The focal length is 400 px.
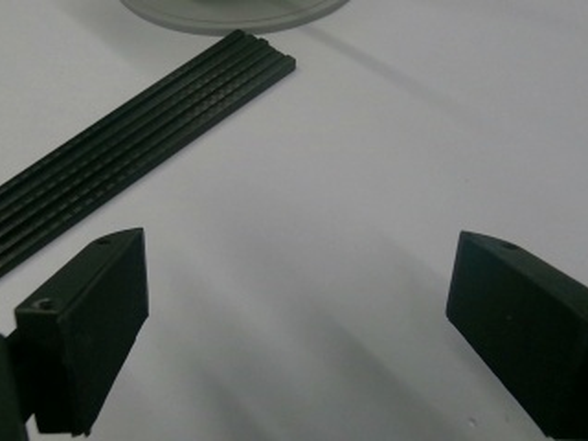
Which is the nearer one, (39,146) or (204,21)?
(39,146)

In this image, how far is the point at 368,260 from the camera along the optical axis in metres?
0.145

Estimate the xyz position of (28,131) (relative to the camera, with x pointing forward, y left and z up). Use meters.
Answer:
(0.168, 0.119, 0.040)

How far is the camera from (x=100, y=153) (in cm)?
15.9

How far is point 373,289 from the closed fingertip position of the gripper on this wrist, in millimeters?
43

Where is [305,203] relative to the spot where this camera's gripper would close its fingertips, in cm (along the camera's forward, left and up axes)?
(4.3, -0.6, 1.3)

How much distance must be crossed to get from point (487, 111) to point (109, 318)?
0.591ft

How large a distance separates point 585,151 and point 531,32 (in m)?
0.082

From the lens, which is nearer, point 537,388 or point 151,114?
point 537,388

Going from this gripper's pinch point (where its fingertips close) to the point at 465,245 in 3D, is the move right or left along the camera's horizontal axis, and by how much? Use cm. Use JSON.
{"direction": "right", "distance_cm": 3.9}

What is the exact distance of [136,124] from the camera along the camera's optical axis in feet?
0.549

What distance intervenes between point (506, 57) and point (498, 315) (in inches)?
6.83

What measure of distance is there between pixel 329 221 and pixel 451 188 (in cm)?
5.1

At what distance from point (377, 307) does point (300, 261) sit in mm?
30

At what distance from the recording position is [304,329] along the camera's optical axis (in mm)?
131

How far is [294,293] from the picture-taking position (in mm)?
137

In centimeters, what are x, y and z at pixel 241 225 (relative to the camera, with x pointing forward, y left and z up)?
(14.9, 2.0, -0.2)

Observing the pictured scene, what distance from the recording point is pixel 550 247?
0.152 m

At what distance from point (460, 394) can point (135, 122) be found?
15.9 cm

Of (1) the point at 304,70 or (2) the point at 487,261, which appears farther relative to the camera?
(1) the point at 304,70

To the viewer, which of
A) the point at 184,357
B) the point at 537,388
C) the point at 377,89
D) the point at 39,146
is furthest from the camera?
the point at 377,89

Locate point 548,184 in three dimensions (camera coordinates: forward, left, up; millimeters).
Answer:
(167, -100, 14)

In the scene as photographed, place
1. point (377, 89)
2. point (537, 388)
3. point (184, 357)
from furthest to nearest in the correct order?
point (377, 89)
point (184, 357)
point (537, 388)

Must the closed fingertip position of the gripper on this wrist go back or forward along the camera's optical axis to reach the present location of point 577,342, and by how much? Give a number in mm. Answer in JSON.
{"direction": "back", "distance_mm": 47}

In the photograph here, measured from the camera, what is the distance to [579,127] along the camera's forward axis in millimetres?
184

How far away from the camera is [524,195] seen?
0.163 metres

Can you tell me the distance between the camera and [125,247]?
7.9 cm
